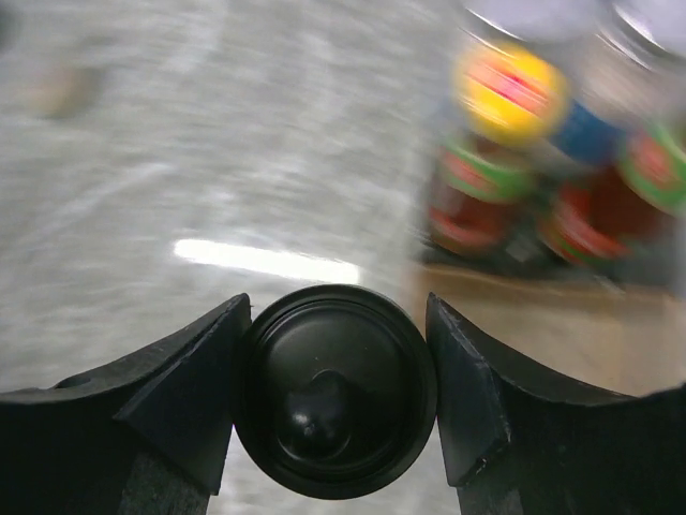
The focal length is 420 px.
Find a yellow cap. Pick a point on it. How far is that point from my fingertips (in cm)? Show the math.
Where the fingertips would meet: at (336, 307), depth ≈ 14.9 cm
Yellow cap: at (512, 93), depth ≈ 15.1 cm
Ahead = object depth − fingertip depth = 15.1 − 14.9 = 0.2 cm
Right of the fingertips ≈ 6.4 cm
Down from the fingertips ≈ -7.7 cm
Total distance = √(ahead² + right² + down²) = √(0.2² + 6.4² + (-7.7)²) = 10.0 cm
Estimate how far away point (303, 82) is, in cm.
38.6
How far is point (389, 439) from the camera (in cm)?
12.6
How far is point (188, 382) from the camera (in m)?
0.094
